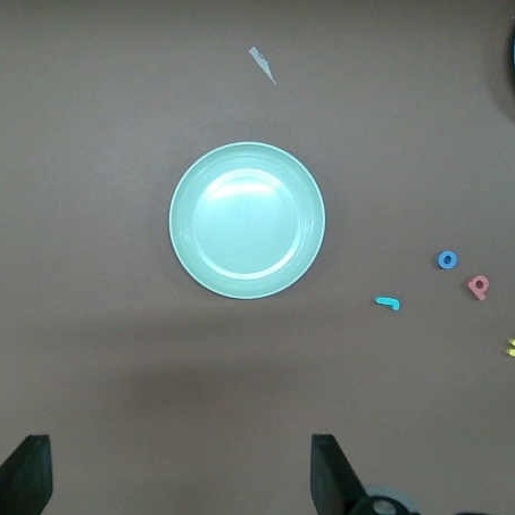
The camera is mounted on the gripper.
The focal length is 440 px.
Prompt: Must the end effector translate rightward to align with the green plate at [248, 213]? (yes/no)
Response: Yes

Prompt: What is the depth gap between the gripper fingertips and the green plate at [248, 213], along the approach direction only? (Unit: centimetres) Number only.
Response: 42.2

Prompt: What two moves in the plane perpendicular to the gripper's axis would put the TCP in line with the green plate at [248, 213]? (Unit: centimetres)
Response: 5.9 to the right and 11.0 up

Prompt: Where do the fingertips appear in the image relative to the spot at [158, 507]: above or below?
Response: Above

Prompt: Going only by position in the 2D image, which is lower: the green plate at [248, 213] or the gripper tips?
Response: The gripper tips

